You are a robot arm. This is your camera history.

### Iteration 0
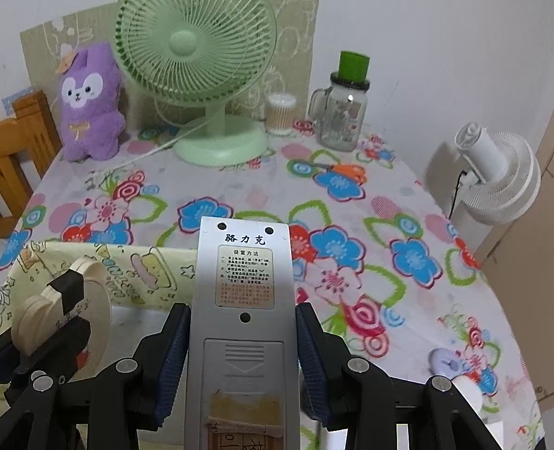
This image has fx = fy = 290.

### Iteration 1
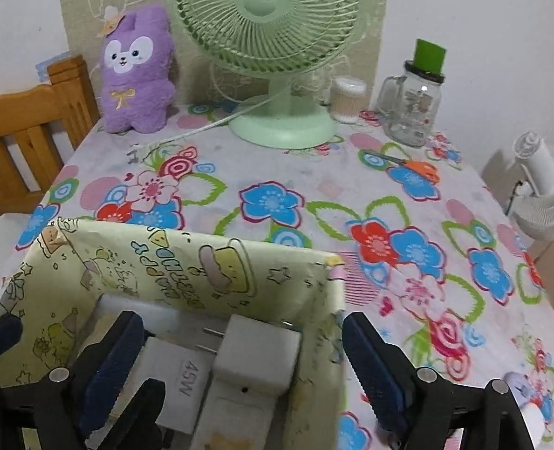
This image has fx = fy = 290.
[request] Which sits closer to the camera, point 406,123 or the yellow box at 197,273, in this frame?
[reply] The yellow box at 197,273
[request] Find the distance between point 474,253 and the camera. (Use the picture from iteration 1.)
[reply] Around 11.6 inches
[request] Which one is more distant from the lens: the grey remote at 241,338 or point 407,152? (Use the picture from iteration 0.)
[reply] Point 407,152
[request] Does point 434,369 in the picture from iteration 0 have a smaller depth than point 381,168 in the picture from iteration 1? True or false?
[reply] True
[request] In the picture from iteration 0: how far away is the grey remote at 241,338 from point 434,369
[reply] Around 9.8 inches
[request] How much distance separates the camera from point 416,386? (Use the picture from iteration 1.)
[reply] Around 2.6 inches
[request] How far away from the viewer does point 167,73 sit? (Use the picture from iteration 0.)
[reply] Around 12.0 inches
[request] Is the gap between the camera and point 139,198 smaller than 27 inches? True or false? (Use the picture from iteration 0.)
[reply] True
